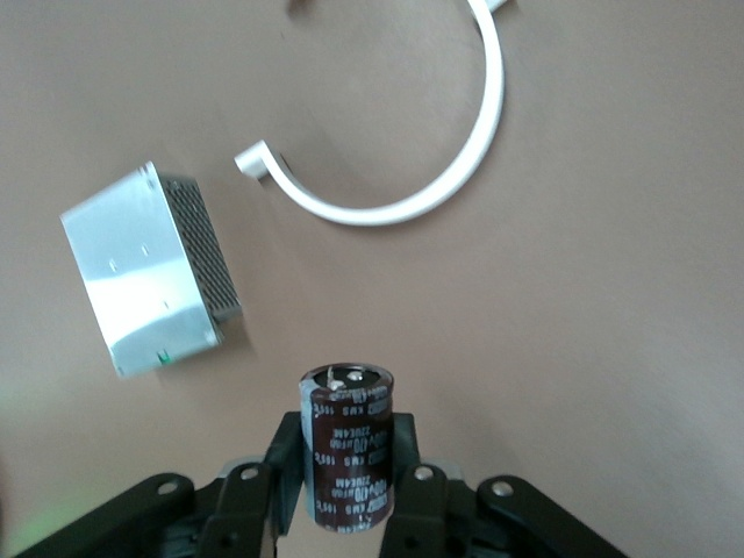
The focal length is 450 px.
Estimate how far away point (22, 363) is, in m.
0.419
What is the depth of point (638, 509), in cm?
27.0
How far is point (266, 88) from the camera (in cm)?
31.3
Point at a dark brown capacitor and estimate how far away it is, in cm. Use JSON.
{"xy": [345, 442], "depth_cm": 13.4}
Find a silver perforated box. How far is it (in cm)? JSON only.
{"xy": [149, 270], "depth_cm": 31.6}
